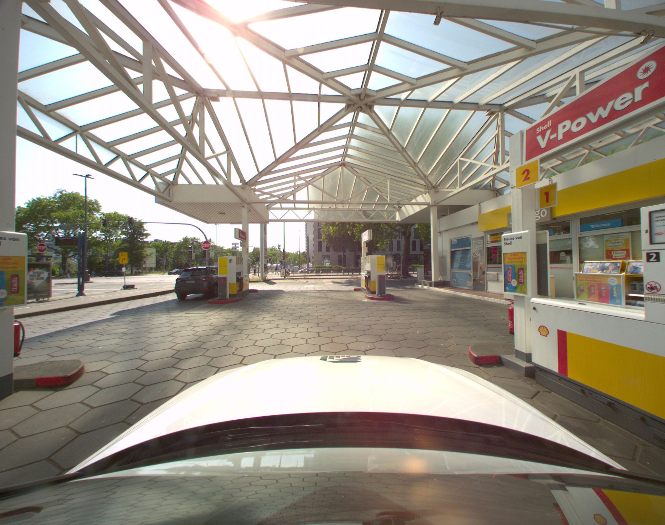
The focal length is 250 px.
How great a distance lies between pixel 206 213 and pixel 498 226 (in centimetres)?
1626

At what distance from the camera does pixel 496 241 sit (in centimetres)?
1208

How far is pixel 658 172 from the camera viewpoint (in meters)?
5.63

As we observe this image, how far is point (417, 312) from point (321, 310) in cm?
295

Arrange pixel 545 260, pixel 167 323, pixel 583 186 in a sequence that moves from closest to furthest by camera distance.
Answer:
pixel 545 260, pixel 167 323, pixel 583 186

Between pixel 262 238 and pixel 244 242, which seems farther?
pixel 262 238

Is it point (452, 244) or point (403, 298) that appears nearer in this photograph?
point (403, 298)

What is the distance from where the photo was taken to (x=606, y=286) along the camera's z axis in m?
2.58

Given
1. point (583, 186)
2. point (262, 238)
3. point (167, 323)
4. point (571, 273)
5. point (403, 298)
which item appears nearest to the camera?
point (571, 273)

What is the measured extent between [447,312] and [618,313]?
5438mm

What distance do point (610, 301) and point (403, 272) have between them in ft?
96.0

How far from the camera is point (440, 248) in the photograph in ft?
52.1

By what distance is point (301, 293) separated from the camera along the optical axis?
13.0 meters

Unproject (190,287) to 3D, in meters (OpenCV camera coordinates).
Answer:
(-6.57, 1.18, 11.13)

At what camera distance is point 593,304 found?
2595 mm

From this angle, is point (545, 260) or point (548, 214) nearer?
point (545, 260)

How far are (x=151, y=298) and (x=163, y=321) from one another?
27.7 feet

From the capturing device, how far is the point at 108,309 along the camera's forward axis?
9307 mm

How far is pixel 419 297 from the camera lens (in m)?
10.9

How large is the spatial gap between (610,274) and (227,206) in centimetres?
1530

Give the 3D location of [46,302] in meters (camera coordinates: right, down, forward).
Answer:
(-14.06, 1.99, 12.02)

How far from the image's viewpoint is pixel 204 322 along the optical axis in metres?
6.55

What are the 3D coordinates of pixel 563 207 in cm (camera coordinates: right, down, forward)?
(706, -165, 775)
